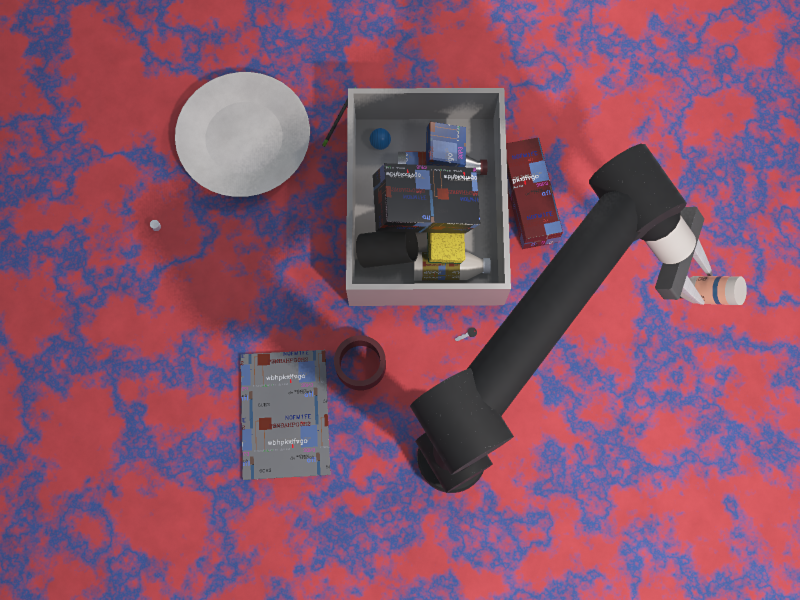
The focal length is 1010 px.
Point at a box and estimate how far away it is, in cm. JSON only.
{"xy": [425, 198], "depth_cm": 181.6}
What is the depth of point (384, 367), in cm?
187.8
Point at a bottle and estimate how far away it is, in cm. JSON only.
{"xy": [719, 289], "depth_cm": 159.3}
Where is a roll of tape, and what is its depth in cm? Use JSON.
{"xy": [354, 343], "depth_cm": 190.8}
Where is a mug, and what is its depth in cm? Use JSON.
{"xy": [386, 248], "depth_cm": 188.4}
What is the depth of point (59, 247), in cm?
198.7
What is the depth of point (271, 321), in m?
1.950
